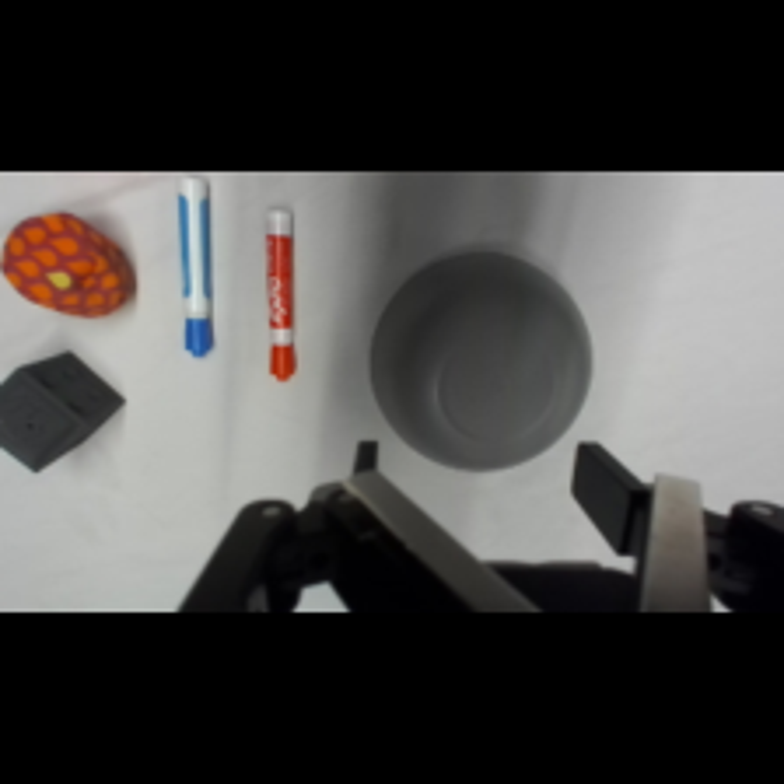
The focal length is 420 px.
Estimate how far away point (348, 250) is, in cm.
31.6
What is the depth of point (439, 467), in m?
0.373
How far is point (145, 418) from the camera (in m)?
0.344
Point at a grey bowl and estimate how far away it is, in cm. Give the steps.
Position in the image: (481, 358)
Endpoints: (404, 285), (557, 438)
Apparent span = sqrt((557 - 404)^2 + (438 - 285)^2) = 216 px
Real span: about 16.0 cm
Distance = focal length * real span / apparent span = 420 * 16.0 / 216 = 31.1 cm
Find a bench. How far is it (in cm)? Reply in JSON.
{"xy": [701, 281], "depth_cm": 33.9}
